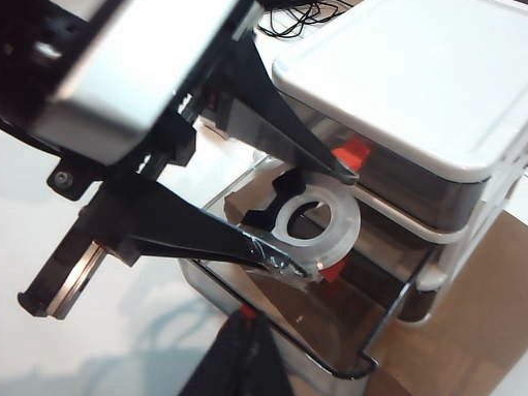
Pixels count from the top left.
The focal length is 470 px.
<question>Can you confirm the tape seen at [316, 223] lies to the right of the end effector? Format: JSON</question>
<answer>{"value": true}</answer>
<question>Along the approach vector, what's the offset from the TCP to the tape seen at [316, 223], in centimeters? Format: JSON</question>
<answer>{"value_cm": 11.2}</answer>
